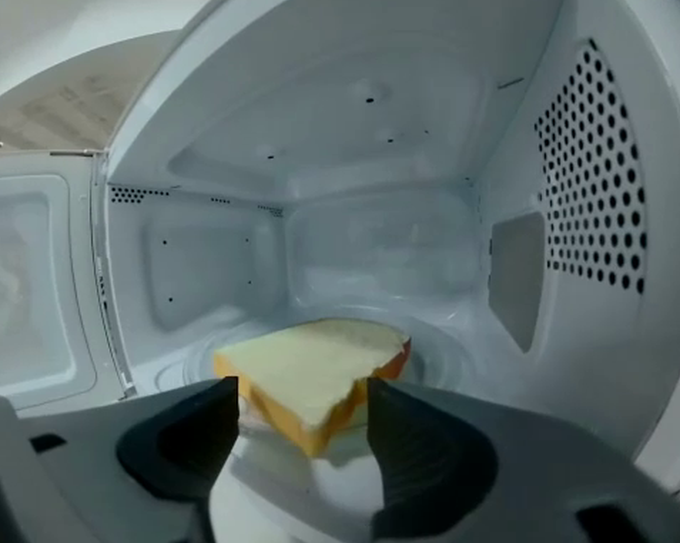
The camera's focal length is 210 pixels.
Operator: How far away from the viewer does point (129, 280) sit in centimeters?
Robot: Around 14 centimetres
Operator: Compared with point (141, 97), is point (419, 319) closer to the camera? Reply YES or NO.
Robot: NO
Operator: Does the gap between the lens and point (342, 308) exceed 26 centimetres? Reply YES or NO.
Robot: YES
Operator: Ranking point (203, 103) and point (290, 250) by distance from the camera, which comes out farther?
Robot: Point (290, 250)
